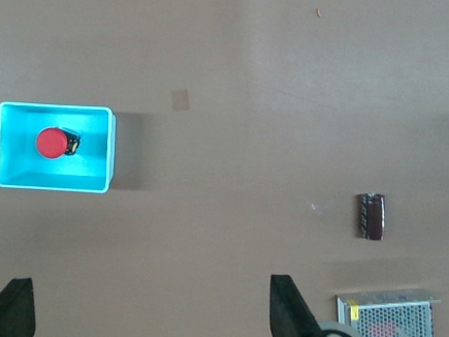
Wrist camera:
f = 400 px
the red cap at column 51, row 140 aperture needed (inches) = 1.5
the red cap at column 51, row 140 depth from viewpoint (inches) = 19.5
